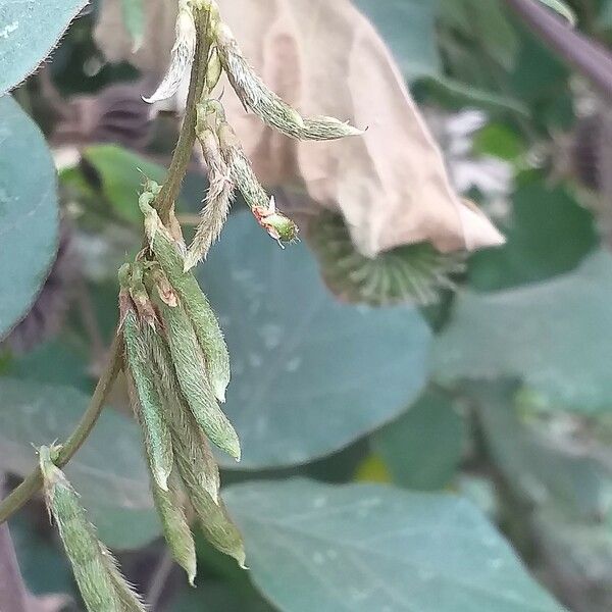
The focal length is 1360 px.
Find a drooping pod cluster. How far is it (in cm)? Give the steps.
Position in the image: (177, 393)
Endpoints: (147, 191), (193, 576)
Size in the image = √((193 − 147)² + (576 − 191)²) = 388 px
Real size ≈ 4.0 cm
Distance = focal length × real size / size in the image = 1360 × 4.0 / 388 = 14.0 cm
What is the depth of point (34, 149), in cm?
16.9
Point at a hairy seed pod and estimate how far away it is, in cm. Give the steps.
Position in the image: (191, 300)
Endpoints: (142, 196), (223, 400)
Size in the image = √((223 − 142)² + (400 − 196)²) = 219 px
Real size ≈ 2.2 cm
Distance = focal length × real size / size in the image = 1360 × 2.2 / 219 = 13.7 cm
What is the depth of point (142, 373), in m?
0.140
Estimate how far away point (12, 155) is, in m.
0.168
